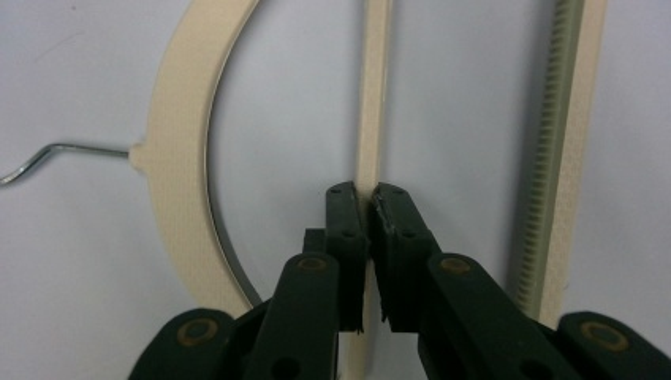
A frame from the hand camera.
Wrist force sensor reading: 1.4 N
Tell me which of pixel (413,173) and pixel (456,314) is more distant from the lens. Pixel (413,173).
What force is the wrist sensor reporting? 1.4 N
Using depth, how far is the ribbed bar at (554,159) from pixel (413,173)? 1.5 inches.
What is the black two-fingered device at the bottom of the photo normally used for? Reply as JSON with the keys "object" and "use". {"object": "black two-fingered gripper", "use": "grasping and holding objects"}
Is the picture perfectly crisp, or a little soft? A little soft
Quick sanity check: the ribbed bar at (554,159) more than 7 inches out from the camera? No.
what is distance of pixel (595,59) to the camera 3.4 inches.
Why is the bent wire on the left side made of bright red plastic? The bent wire isn't red plastic; it's silvery and looks like metal.
